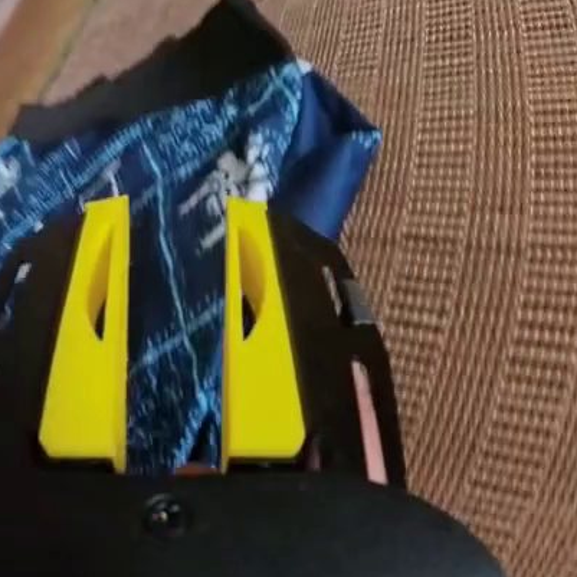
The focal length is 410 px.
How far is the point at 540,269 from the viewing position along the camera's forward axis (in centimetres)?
17.6

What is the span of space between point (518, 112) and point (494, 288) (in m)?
0.092

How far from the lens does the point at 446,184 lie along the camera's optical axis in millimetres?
206

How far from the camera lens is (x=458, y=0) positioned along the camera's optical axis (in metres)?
0.215

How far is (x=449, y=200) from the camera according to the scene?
0.669 feet

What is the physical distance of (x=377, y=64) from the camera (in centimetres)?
23.9

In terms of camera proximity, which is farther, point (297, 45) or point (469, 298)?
point (297, 45)

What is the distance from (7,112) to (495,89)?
2.636 feet

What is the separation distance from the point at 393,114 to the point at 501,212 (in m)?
0.087

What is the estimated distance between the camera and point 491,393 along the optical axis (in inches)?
6.98

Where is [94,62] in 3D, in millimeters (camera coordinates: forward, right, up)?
(462, -264, 314)

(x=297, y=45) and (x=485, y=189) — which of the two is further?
(x=297, y=45)

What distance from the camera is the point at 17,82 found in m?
0.627

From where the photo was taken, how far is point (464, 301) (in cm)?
19.1

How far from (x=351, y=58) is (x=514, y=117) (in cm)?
11.8

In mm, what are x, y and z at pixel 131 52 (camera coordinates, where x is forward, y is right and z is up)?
(409, -182, 285)

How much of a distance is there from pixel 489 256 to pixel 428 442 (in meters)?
0.089

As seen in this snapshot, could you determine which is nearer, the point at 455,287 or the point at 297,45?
the point at 455,287

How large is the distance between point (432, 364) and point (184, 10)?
42.9cm

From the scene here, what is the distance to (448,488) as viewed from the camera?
176 mm

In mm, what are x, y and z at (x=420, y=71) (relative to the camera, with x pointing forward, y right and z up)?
(223, 87, 126)
